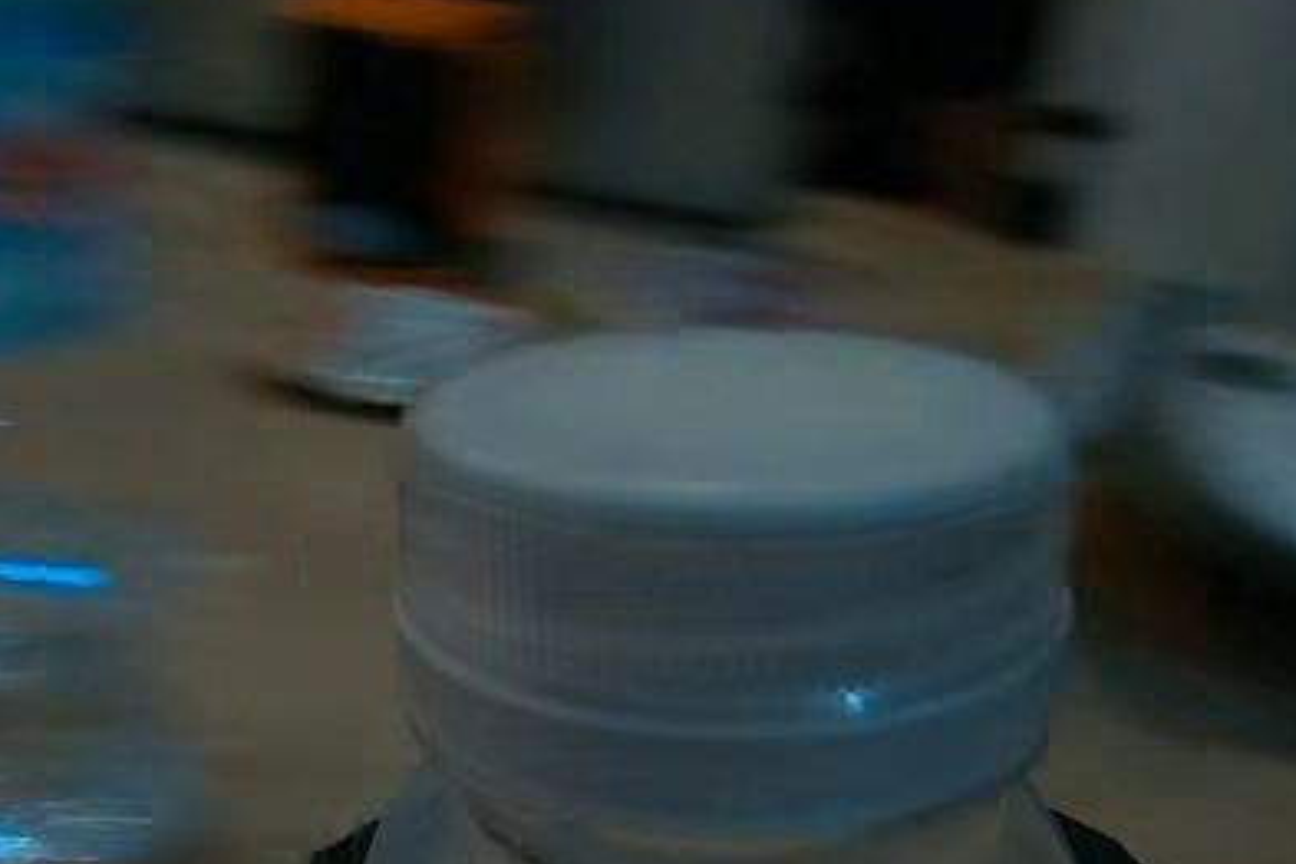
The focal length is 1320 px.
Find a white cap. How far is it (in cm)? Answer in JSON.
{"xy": [740, 575], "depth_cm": 5.6}
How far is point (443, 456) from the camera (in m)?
0.062
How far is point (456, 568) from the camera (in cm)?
6.2
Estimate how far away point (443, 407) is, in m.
0.067
